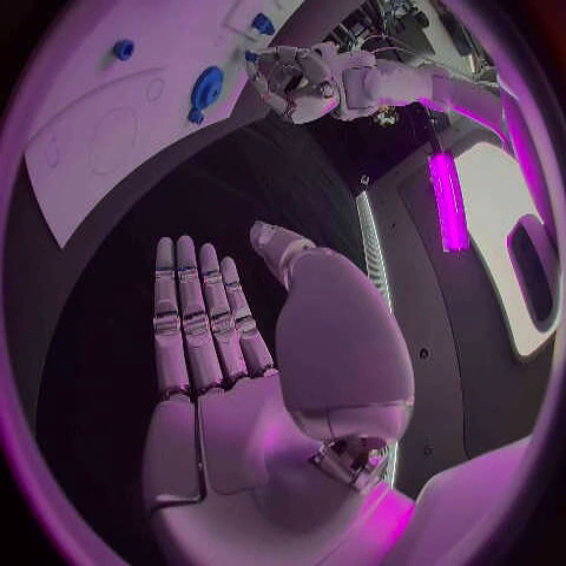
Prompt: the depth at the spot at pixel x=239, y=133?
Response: 42.5 centimeters.

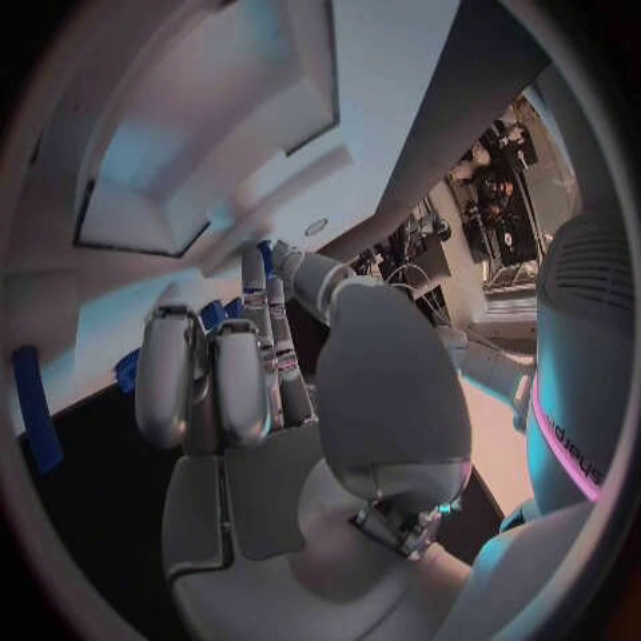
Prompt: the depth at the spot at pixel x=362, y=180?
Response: 12.2 centimeters.

